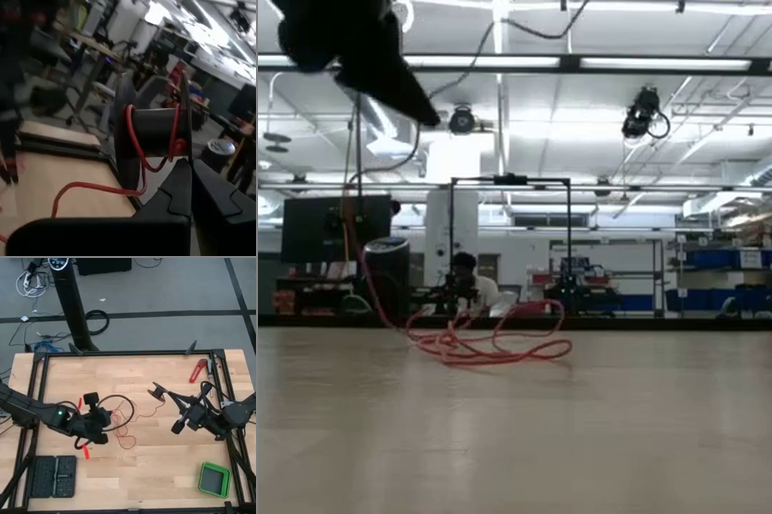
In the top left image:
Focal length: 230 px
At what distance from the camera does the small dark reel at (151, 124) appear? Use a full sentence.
From where the picture was taken, the small dark reel at (151, 124) is about 5.1 in away.

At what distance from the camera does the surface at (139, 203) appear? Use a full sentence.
From where the picture was taken, the surface at (139, 203) is about 26.9 in away.

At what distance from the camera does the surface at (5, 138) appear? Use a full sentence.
From where the picture was taken, the surface at (5, 138) is about 11.8 in away.

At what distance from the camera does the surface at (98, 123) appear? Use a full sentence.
From where the picture was taken, the surface at (98, 123) is about 91.1 in away.

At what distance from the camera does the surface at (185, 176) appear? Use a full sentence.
From where the picture was taken, the surface at (185, 176) is about 3.2 in away.

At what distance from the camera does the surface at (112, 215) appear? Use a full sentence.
From where the picture was taken, the surface at (112, 215) is about 24.0 in away.

